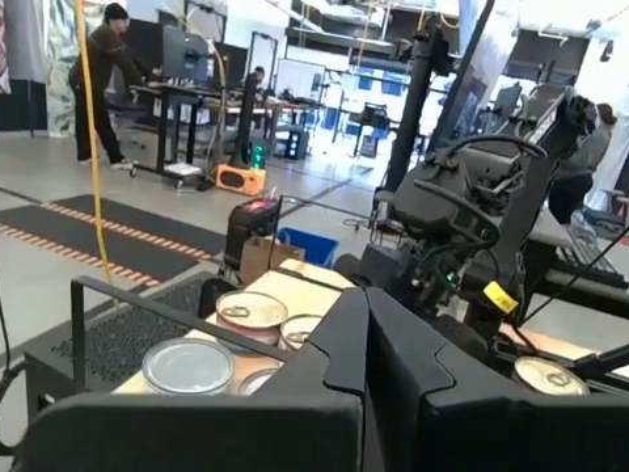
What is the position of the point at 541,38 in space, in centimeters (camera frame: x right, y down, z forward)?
(281.1, -243.9, 517.0)

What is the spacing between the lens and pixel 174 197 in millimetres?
3873

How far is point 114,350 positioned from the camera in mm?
937

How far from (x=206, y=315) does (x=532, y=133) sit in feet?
1.761

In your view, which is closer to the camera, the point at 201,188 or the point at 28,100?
the point at 201,188

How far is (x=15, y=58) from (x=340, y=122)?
3734 mm

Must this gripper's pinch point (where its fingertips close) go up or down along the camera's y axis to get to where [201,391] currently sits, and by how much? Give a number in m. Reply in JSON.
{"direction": "down", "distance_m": 0.118}

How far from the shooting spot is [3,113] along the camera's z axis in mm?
4754

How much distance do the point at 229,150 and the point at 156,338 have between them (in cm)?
393.3

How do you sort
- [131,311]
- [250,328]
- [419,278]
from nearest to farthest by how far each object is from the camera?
[419,278] → [250,328] → [131,311]

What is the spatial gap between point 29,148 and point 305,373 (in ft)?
17.961

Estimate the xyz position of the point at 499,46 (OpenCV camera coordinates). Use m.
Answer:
(0.471, -0.480, 1.065)

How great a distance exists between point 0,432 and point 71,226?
1.911 meters

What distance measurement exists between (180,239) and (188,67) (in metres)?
1.950

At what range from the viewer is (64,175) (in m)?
3.912

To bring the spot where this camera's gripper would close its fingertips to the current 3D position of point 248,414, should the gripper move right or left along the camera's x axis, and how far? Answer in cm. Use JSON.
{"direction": "left", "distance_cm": 1.8}

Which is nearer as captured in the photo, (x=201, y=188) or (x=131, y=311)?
(x=131, y=311)

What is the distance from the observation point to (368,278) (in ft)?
1.557

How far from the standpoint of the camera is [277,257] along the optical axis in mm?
2222

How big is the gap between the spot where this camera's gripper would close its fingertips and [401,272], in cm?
29.9

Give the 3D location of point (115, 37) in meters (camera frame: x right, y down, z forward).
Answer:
(-1.832, -1.833, 3.946)

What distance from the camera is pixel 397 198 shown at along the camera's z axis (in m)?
0.412

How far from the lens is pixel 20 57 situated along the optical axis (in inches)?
190.59

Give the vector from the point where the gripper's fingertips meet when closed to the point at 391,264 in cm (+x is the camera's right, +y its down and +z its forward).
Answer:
(6.2, 0.7, 29.9)

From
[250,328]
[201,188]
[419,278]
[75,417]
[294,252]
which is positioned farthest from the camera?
[201,188]

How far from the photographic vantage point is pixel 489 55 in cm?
100.7

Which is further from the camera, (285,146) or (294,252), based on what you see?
(285,146)
